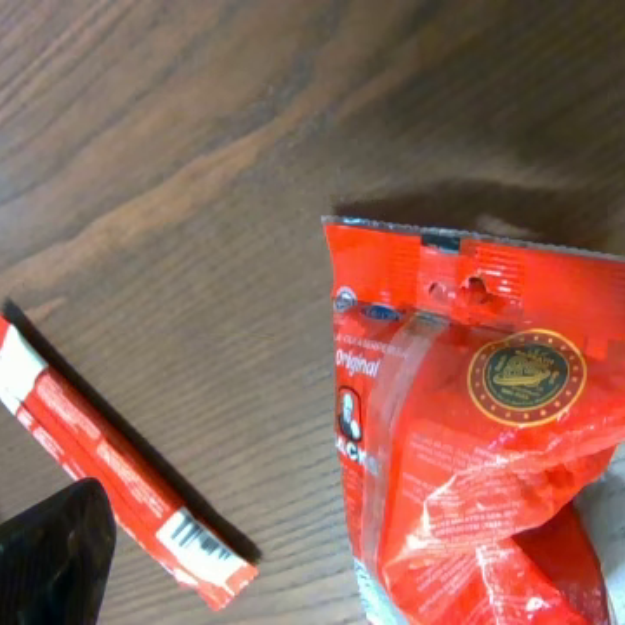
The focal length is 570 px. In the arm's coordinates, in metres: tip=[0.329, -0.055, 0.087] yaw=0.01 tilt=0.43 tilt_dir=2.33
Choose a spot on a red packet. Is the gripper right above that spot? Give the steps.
Red packet: pixel (85, 445)
Where the gripper would land: (430, 439)
Offset right in the image ≈ -0.156 m
Offset up in the image ≈ -0.037 m
Image right, in the arm's axes = (cos(yaw), sin(yaw)) = (cos(0.01), sin(0.01)) = (1.000, 0.010)
Image up, in the arm's axes = (-sin(yaw), cos(yaw)) = (-0.010, 1.000)
Move = offset right × image right + offset up × image up = -0.156 × (1.000, 0.010) + (-0.037) × (-0.010, 1.000) = (-0.156, -0.039) m
Target = tip + move = (0.329, -0.055) + (-0.156, -0.039) = (0.173, -0.094) m
Length of the move = √((-0.156)² + (-0.039)²) = 0.161 m
Lined up (within 0.02 m)? 0.161 ≥ 0.02, so no
